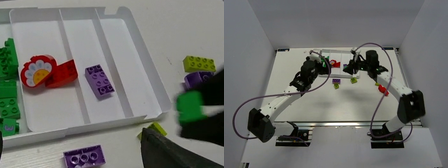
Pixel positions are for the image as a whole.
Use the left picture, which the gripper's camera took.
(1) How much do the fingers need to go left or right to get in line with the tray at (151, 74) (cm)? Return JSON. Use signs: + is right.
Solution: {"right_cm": 15.0}
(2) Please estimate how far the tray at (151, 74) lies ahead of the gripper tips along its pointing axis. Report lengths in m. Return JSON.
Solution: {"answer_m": 0.290}
